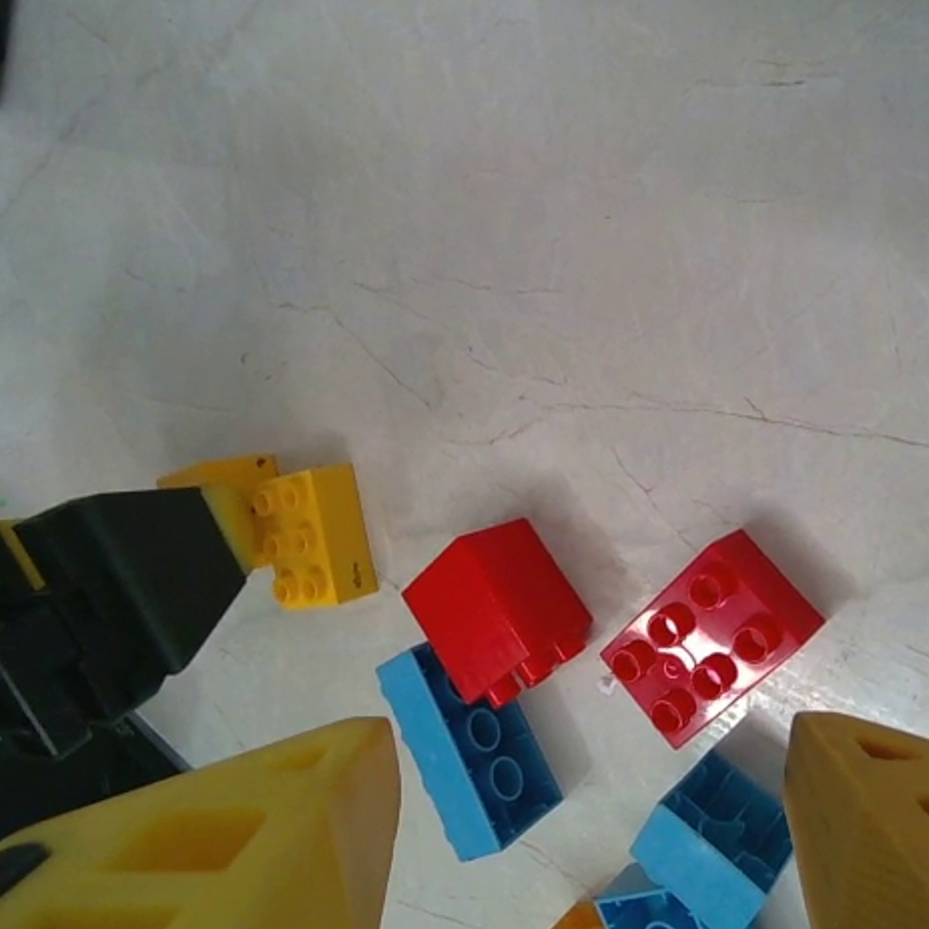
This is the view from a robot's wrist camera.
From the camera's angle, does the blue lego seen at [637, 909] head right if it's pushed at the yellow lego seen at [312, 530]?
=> No
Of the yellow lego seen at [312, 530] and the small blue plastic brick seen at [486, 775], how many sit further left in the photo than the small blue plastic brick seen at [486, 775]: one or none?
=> One
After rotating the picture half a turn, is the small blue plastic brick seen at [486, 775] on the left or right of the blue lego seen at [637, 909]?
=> Right
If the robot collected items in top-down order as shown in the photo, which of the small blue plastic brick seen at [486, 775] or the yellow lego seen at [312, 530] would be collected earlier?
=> The yellow lego
